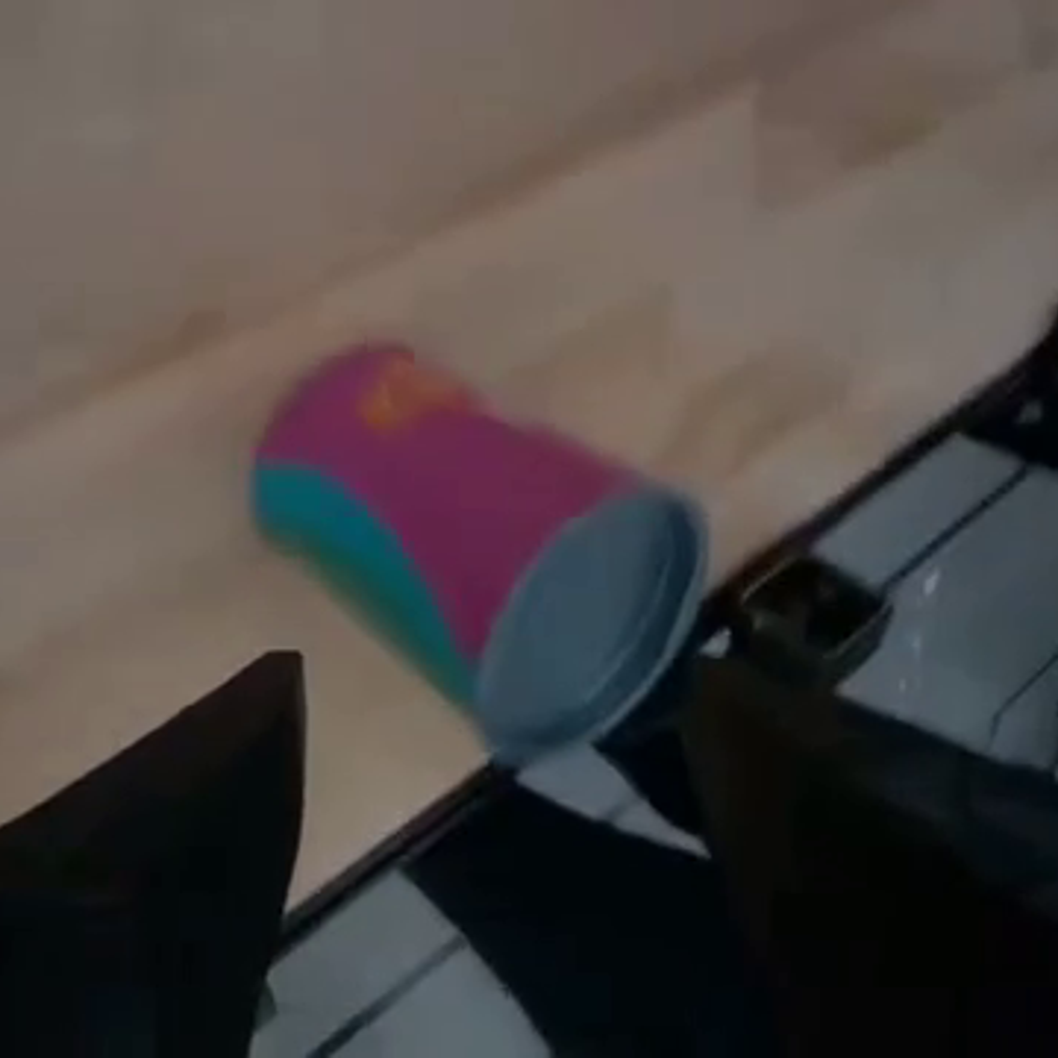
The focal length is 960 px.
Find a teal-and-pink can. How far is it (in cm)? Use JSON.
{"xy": [515, 556], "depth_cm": 17.2}
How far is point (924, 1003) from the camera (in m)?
0.065
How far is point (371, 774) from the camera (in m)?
0.311
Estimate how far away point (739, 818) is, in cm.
9.2
